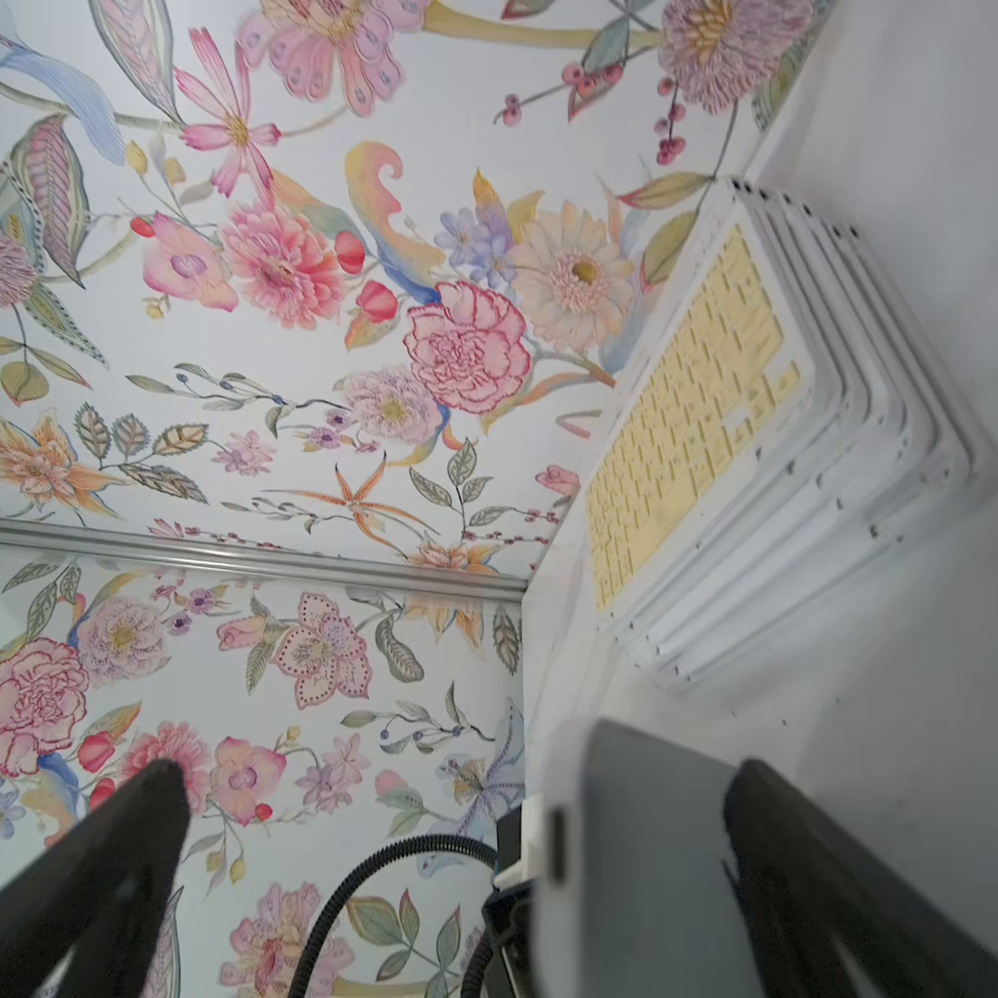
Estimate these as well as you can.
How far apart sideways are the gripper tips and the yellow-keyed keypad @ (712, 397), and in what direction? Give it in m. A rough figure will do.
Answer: Best guess: 0.13 m right.
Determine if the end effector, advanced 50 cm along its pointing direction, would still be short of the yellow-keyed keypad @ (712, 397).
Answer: No.
